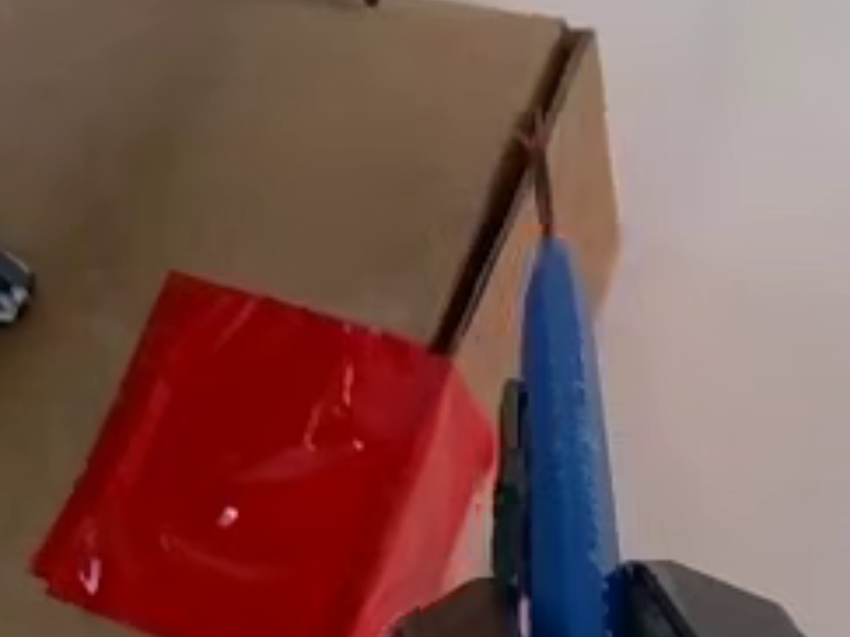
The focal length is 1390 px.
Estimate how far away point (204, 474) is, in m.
0.161
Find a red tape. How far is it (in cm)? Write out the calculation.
Position in the image: (288, 470)
Endpoints: (109, 413), (447, 566)
Apparent size = √((447 − 109)² + (566 − 413)²) = 371 px
Real size ≈ 4.5 cm
Depth = focal length × real size ÷ apparent size = 1390 × 4.5 ÷ 371 = 16.9 cm
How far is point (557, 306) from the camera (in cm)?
11.6
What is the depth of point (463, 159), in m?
0.171
